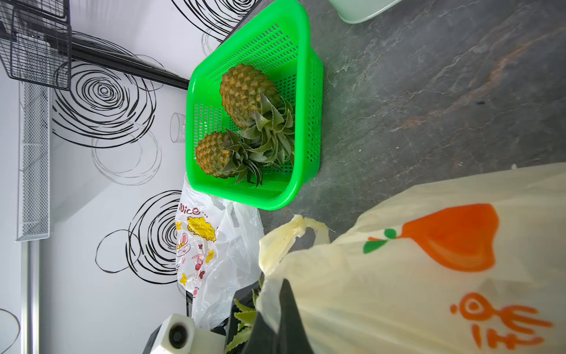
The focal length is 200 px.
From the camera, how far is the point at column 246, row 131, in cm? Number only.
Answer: 31
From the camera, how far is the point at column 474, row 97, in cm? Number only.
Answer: 20
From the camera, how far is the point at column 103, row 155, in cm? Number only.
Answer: 62
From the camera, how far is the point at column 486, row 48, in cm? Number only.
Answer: 19
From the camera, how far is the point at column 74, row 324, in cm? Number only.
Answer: 55
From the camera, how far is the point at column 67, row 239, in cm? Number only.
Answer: 55
